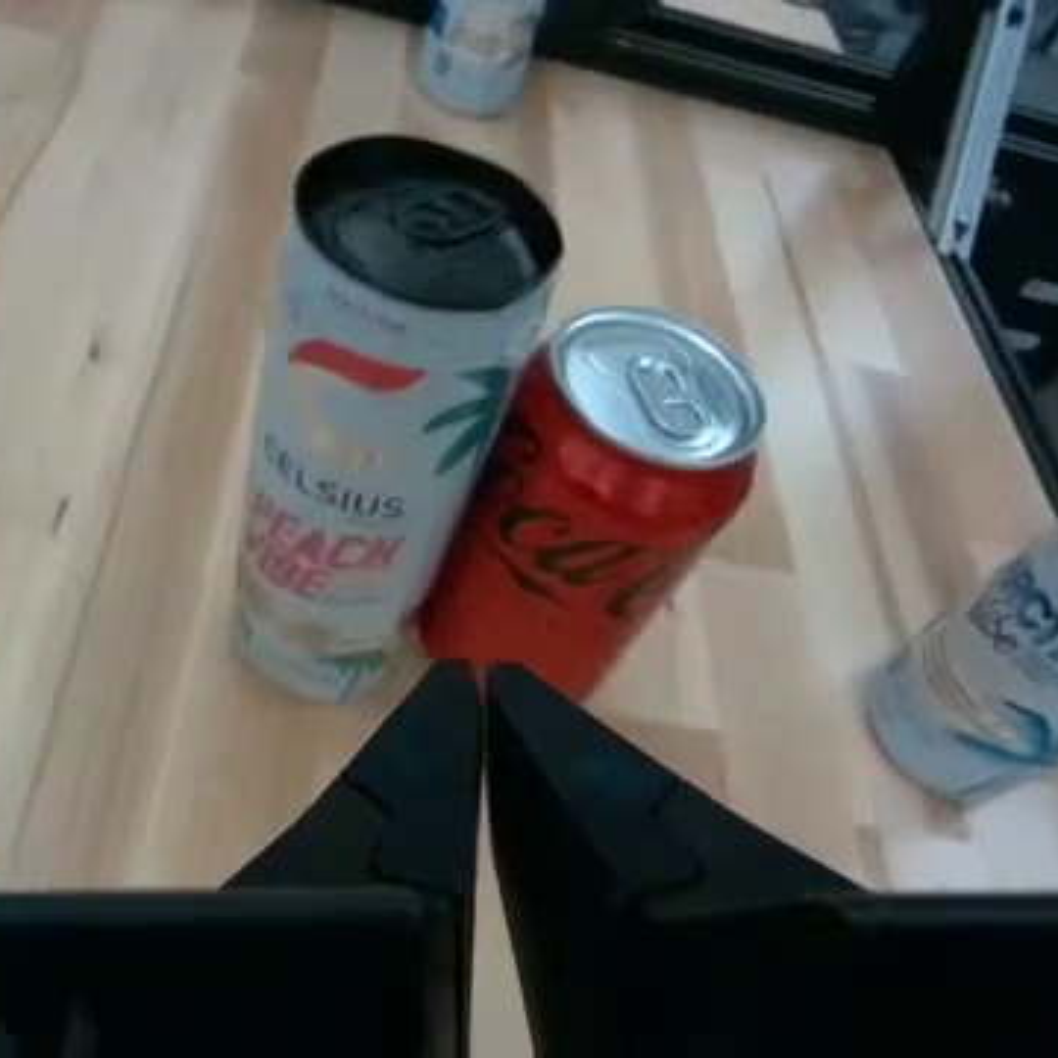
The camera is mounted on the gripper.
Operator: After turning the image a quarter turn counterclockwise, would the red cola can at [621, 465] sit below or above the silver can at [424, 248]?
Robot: above
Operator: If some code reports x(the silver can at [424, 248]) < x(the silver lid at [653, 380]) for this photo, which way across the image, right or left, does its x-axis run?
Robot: right
